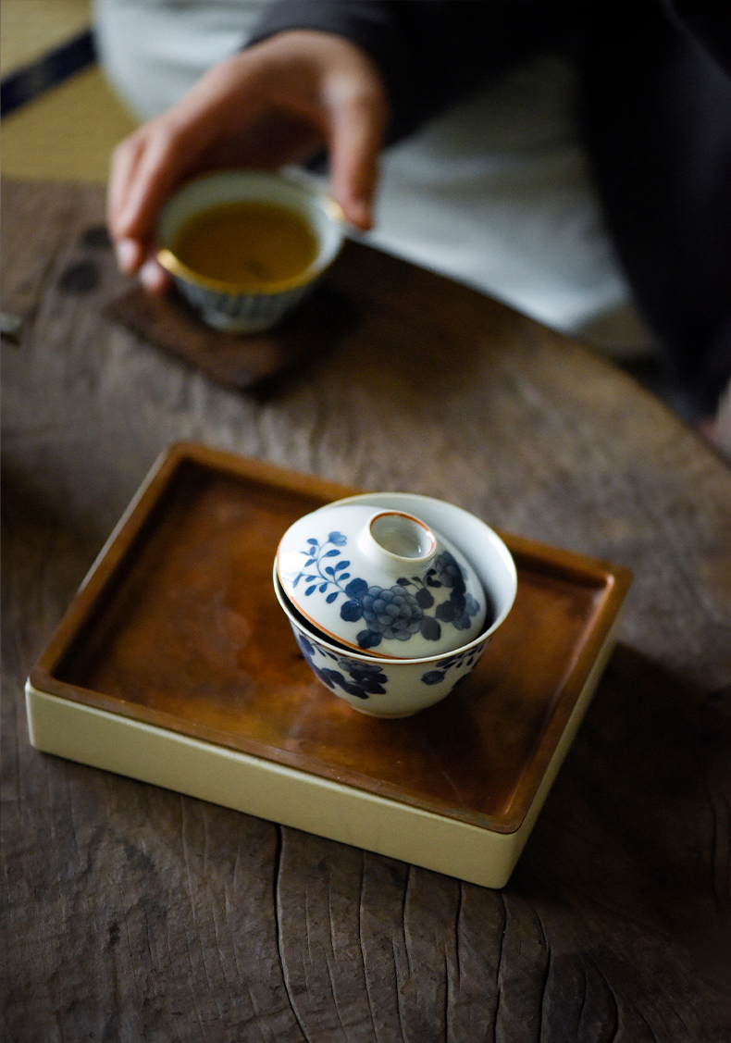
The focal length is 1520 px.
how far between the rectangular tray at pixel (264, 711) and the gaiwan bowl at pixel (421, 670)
0.079 meters.
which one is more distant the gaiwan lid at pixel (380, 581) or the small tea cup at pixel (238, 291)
The small tea cup.
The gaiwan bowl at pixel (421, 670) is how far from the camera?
0.563 meters.
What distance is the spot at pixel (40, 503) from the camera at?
0.713 meters.
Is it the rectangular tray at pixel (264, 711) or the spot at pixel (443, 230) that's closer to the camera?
The rectangular tray at pixel (264, 711).
